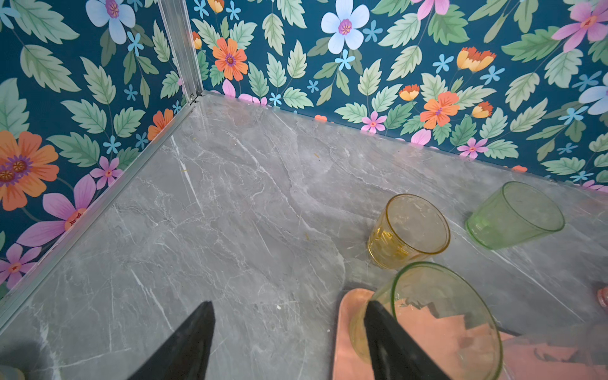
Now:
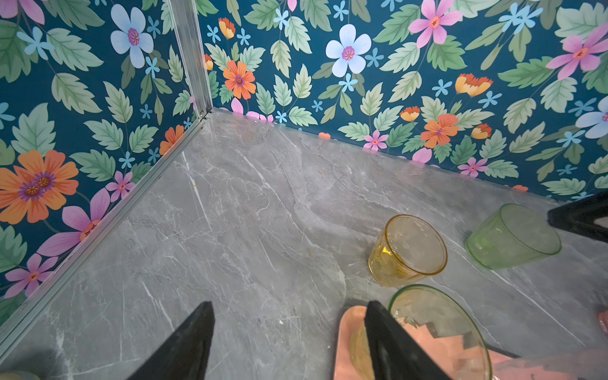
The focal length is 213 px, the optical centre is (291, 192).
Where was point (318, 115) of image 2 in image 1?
[314, 96]
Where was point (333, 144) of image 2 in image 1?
[330, 126]
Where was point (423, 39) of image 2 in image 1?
[424, 10]
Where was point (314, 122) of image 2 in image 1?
[310, 103]
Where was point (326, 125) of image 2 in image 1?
[322, 107]
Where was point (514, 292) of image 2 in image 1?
[515, 271]
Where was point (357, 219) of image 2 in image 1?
[356, 202]
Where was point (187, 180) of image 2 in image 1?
[177, 165]
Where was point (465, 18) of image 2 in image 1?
out of view
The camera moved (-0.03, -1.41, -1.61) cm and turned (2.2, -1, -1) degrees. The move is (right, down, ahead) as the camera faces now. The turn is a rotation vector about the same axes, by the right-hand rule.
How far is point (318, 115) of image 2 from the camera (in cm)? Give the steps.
In image 1: (314, 96)
Lens distortion: small
Without the rotation = (314, 96) rotated by (-2.2, 1, 1) degrees = (319, 106)
Disparity in y = 106 − 115 = -9 px, too small to triangulate
Depth ≈ 54.8 cm
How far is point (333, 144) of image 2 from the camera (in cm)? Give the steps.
In image 1: (330, 126)
Lens distortion: small
Without the rotation = (330, 126) rotated by (-2.2, 1, 1) degrees = (334, 135)
Disparity in y = 135 − 144 = -9 px, too small to triangulate
Depth ≈ 54.2 cm
